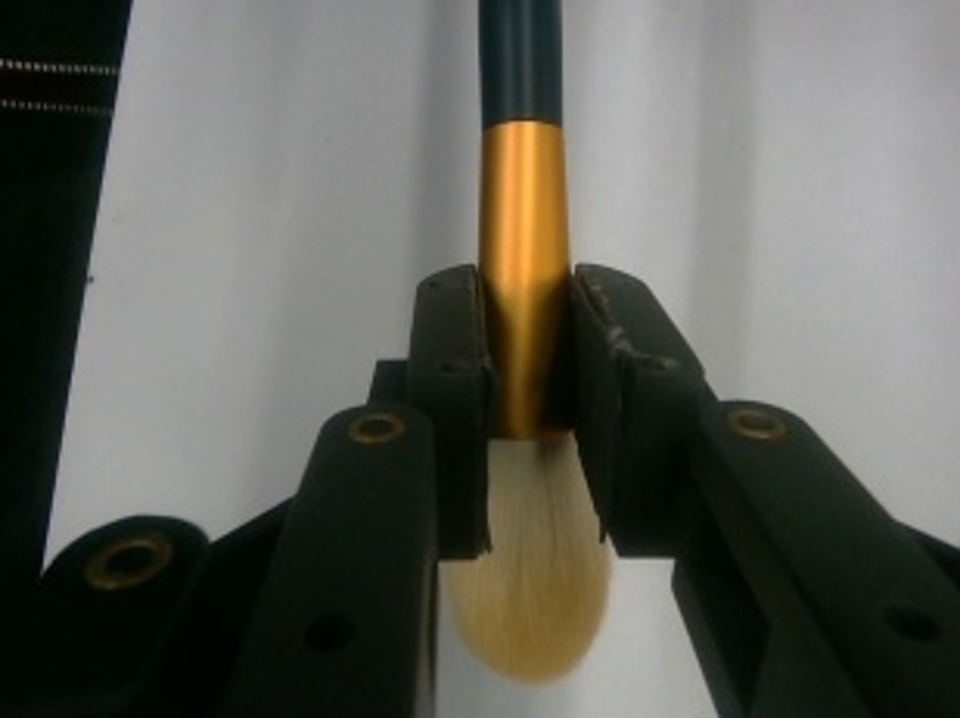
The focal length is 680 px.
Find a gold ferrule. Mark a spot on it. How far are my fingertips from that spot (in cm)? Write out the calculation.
Where the fingertips would meet: pixel (530, 384), depth ≈ 11.2 cm
Gold ferrule: pixel (520, 212), depth ≈ 8.8 cm
Ahead = object depth − fingertip depth = 8.8 − 11.2 = -2.4 cm
Right of the fingertips ≈ -0.3 cm
Down from the fingertips ≈ -2.4 cm
Distance = √(ahead² + right² + down²) = √((-2.4)² + (-0.3)² + (-2.4)²) = 3.4 cm
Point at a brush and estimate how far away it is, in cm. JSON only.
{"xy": [526, 592], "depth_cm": 8.3}
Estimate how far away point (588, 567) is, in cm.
8.7
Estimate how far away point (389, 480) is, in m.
0.064
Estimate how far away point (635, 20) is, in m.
0.193
